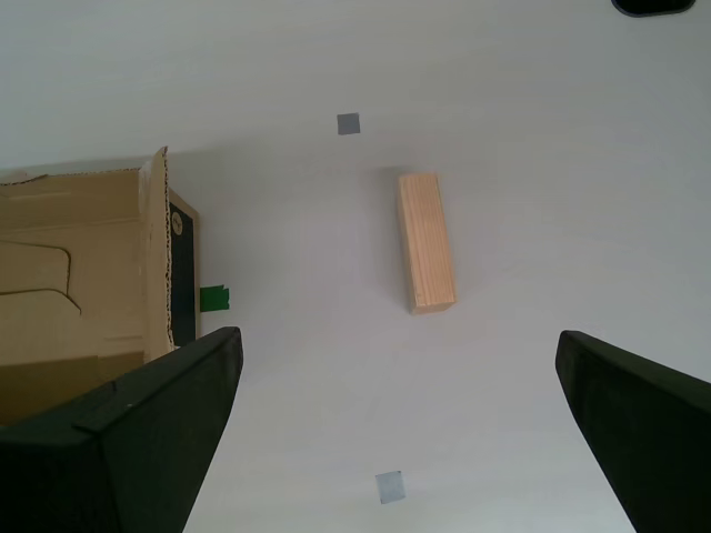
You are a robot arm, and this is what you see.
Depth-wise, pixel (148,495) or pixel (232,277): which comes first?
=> pixel (148,495)
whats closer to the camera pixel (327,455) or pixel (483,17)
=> pixel (327,455)
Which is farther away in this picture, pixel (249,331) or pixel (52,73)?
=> pixel (52,73)
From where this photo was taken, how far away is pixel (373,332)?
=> 17.0 inches
